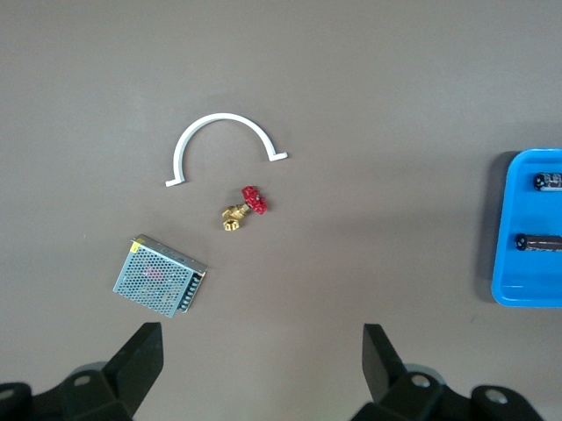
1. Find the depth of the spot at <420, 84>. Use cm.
Somewhere near 53.3 cm.
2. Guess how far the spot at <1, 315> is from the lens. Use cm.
I'd say 61.9 cm.
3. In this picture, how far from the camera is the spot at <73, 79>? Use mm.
The depth is 538 mm.
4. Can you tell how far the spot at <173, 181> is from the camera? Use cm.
That's 54.7 cm.
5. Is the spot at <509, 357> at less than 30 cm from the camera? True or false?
False.
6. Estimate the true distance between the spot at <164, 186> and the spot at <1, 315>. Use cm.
Roughly 39.6 cm.
